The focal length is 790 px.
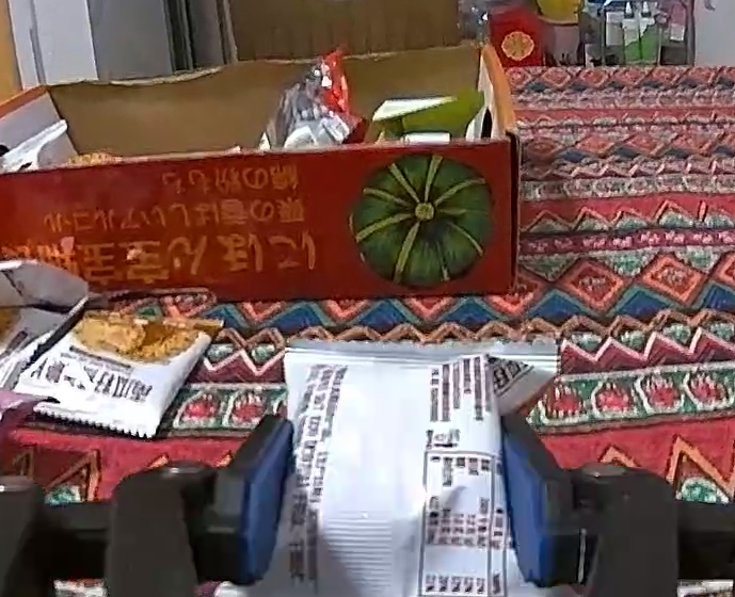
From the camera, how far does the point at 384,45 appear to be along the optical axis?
4.071ft

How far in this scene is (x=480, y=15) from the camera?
1887mm

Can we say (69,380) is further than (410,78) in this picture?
No

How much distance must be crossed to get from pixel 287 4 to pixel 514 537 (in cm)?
121.7

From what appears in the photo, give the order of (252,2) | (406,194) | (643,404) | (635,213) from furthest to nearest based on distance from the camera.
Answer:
(252,2) > (635,213) > (406,194) > (643,404)

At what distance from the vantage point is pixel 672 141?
51.1 centimetres

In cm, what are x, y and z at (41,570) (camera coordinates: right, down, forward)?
(-3.7, 3.1, 8.2)

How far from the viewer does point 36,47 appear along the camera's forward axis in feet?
8.962

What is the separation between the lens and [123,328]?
12.09 inches

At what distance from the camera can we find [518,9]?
1.920 metres

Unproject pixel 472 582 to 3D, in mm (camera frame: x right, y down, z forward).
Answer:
(16, 43, 115)

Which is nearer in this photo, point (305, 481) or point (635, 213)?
point (305, 481)

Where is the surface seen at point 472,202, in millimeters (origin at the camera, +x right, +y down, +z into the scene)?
(42, -38, 314)

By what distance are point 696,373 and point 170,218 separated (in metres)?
0.219

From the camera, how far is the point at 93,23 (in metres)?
2.713

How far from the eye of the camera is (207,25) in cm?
403.7

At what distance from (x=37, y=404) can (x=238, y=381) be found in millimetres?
75

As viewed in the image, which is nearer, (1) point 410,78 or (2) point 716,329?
(2) point 716,329

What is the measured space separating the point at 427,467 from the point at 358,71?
42.2 centimetres

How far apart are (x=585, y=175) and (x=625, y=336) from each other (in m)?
0.193

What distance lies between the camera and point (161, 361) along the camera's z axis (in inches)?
11.42

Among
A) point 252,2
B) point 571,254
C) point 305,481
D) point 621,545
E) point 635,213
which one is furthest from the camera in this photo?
point 252,2

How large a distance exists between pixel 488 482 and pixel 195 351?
200 mm
